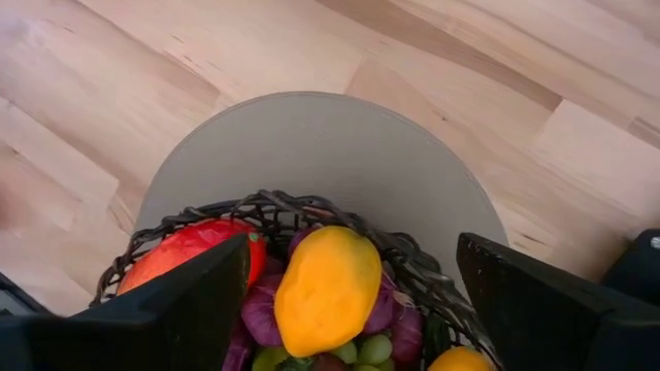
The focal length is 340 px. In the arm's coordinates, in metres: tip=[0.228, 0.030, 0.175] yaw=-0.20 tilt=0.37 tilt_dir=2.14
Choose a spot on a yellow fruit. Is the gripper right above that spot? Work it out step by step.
Yellow fruit: at (327, 289)
Going straight down, the gripper lands at: (395, 188)
Error right in the image ≈ -0.026 m
Error up in the image ≈ -0.042 m
Image right, in the arm's axes = (cos(yaw), sin(yaw)) = (cos(-0.20), sin(-0.20)) = (0.980, -0.199)
Image up, in the arm's axes = (-sin(yaw), cos(yaw)) = (0.199, 0.980)
Move = error right * image right + error up * image up = -0.026 * (0.980, -0.199) + (-0.042) * (0.199, 0.980) = (-0.034, -0.036) m
Goal = tip + move = (0.228, 0.030) + (-0.034, -0.036) = (0.194, -0.006) m
Length of the move = sqrt((-0.034)^2 + (-0.036)^2) = 0.050 m
Lined up (within 0.02 m)? 0.050 >= 0.02, so no
